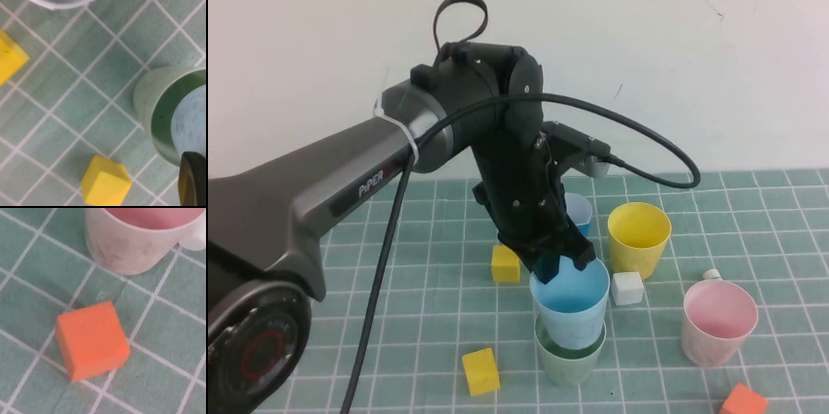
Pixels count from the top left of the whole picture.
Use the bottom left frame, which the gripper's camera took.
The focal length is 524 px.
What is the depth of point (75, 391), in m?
0.351
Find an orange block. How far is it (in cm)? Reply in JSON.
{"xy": [93, 340], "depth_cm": 32.7}
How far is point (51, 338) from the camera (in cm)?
36.5
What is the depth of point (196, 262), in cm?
39.9
